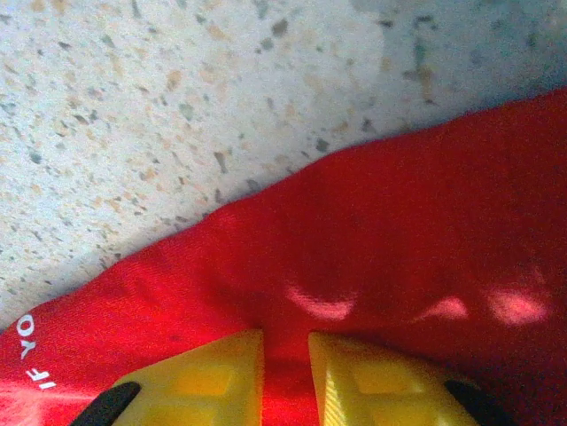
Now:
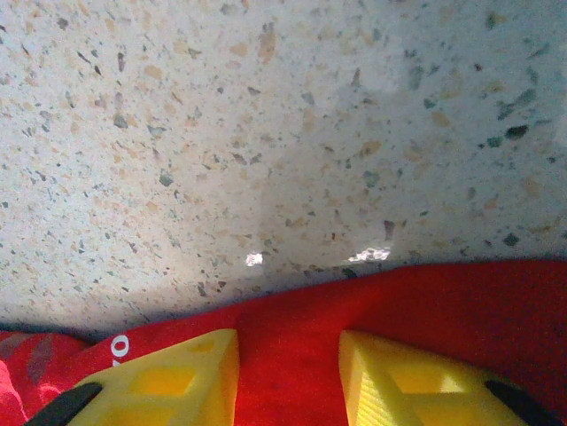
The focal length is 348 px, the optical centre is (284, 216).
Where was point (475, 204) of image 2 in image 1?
[278, 115]
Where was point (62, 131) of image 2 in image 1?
out of view
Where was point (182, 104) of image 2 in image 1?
[18, 74]
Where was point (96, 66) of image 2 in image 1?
out of view
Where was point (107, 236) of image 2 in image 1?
[14, 229]
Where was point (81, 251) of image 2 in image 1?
[0, 251]
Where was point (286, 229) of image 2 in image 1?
[143, 183]
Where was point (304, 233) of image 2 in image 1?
[158, 184]
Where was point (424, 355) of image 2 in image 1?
on the gripper
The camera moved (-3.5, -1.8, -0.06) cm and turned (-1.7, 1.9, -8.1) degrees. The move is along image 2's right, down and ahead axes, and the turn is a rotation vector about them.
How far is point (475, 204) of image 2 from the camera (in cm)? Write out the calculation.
Match in image 1: (278, 115)
Lens distortion: small
Corrected for the turn = (278, 115) rotated by (1.7, -1.9, 8.1) degrees = (282, 103)
Disparity in x = 282 - 475 = -193 px
Pixels from centre = 282 - 284 = -2 px
Depth = (focal length * move right - pixels from centre * move ahead) / disparity = (348 * (-3.5) - (-2) * (-0.06)) / (-193) = (-1218 - 0.12) / (-193) = -1218.12 / (-193) = 6.3 cm
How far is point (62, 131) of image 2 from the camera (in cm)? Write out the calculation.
Match in image 1: out of view, so can't triangulate
Estimated depth ≈ 9.2 cm
